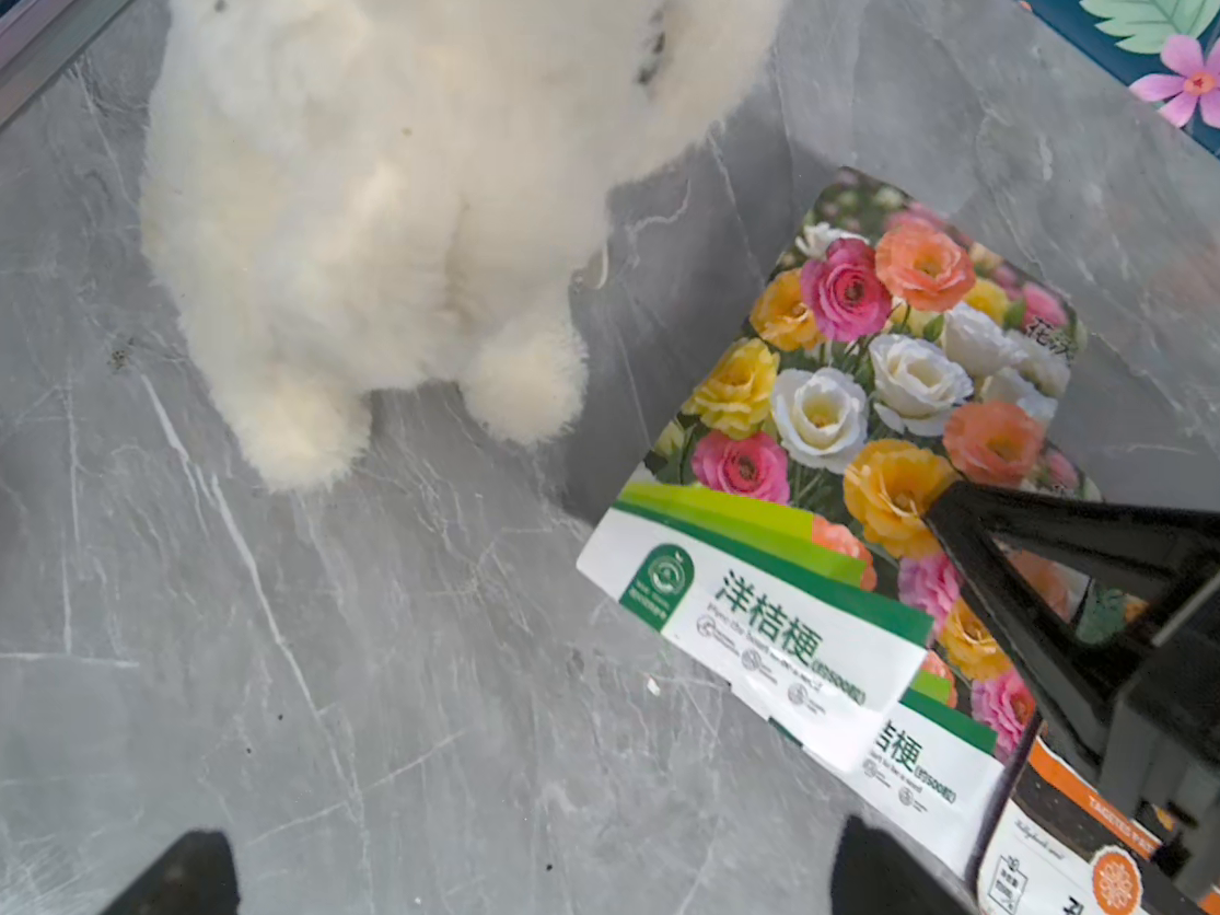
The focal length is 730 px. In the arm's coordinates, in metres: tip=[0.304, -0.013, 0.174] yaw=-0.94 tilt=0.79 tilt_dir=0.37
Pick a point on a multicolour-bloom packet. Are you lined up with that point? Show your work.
Multicolour-bloom packet: at (840, 381)
Where the gripper would land if lowered straight down: (429, 754)
Error right in the picture ≈ 0.132 m
Error up in the picture ≈ 0.116 m
Picture right, in the arm's axes = (cos(yaw), sin(yaw)) = (cos(-0.94), sin(-0.94)) = (0.590, -0.808)
Picture up, in the arm's axes = (-sin(yaw), cos(yaw)) = (0.808, 0.590)
Move = error right · picture right + error up · picture up = 0.132 · (0.590, -0.808) + 0.116 · (0.808, 0.590) = (0.172, -0.038) m
New position = tip + move = (0.304, -0.013) + (0.172, -0.038) = (0.476, -0.051) m
Length of the move = √(0.172² + (-0.038)²) = 0.176 m
Lined up (within 0.02 m)? 0.176 ≥ 0.02, so no
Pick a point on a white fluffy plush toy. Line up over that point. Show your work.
White fluffy plush toy: at (419, 130)
Where the gripper would land if lowered straight down: (429, 754)
Error right in the picture ≈ -0.022 m
Error up in the picture ≈ 0.093 m
Picture right, in the arm's axes = (cos(yaw), sin(yaw)) = (cos(-0.94), sin(-0.94)) = (0.590, -0.808)
Picture up, in the arm's axes = (-sin(yaw), cos(yaw)) = (0.808, 0.590)
Move = error right · picture right + error up · picture up = -0.022 · (0.590, -0.808) + 0.093 · (0.808, 0.590) = (0.062, 0.073) m
New position = tip + move = (0.304, -0.013) + (0.062, 0.073) = (0.366, 0.060) m
Length of the move = √(0.062² + 0.073²) = 0.096 m
Lined up before the move (within 0.02 m)? 0.096 ≥ 0.02, so no
